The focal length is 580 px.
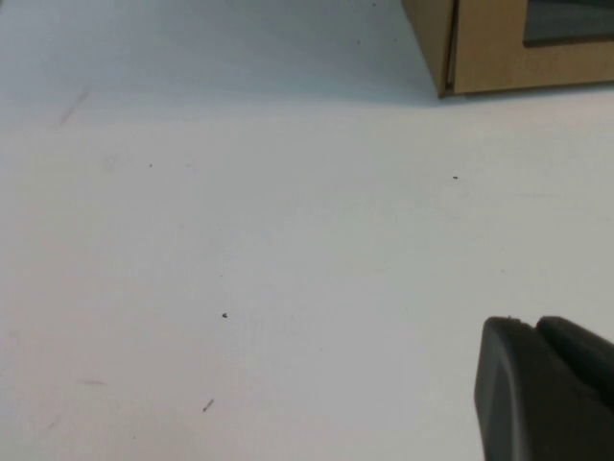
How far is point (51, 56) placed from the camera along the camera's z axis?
546mm

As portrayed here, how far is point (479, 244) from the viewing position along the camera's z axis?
0.315 meters

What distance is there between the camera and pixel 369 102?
43.6 centimetres

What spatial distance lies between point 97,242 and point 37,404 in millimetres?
107

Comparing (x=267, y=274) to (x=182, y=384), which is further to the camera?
(x=267, y=274)

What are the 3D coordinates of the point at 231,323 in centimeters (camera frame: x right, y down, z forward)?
(-3.5, 4.3, 28.9)

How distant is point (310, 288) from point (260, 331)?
36mm

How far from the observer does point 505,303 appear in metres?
0.283

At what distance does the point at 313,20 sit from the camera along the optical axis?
0.557 metres

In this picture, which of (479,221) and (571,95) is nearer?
(479,221)

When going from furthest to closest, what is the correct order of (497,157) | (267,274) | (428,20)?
(428,20) → (497,157) → (267,274)

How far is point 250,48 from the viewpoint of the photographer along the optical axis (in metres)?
0.524

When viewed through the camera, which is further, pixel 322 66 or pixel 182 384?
pixel 322 66

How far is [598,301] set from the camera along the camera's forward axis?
0.918ft

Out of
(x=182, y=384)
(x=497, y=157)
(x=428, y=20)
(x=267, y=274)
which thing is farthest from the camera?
(x=428, y=20)

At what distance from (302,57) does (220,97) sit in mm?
88

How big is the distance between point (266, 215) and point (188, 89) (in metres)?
0.180

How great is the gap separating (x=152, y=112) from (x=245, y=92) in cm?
7.4

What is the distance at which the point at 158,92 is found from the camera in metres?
0.475

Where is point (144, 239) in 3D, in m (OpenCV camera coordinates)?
(-0.092, 0.002, 0.341)

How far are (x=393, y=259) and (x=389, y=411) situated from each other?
90 millimetres

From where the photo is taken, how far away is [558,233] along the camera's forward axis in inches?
12.43

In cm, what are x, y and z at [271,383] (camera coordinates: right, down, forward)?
(-1.4, 6.6, 26.1)
